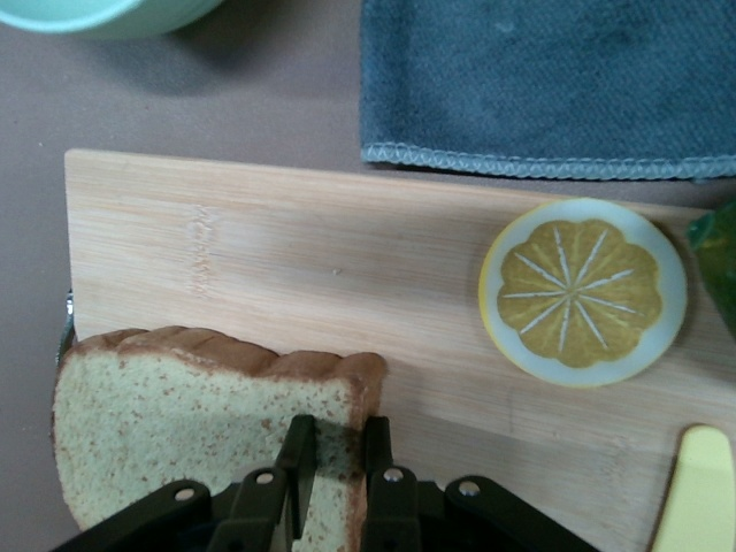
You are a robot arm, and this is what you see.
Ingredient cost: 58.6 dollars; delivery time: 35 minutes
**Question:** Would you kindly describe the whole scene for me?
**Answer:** A pale wooden board lies on a greyish surface, holding a slice of bread, a lemon slice and a yellow item with a rounded end. A blue cloth and part of a mint-coloured container are above the board, and something green shows at the right edge. Black gripper jaws reach in from the bottom, over the bread.

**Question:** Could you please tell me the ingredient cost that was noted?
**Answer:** The noted ingredient cost is 58.6 dollars.

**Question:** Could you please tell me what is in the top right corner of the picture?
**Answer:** A blue cloth

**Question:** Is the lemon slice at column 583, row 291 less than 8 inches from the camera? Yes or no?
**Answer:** Yes.

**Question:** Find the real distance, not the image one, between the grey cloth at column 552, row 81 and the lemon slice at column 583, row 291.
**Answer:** 2.6 inches.

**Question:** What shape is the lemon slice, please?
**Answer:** The lemon slice is round.

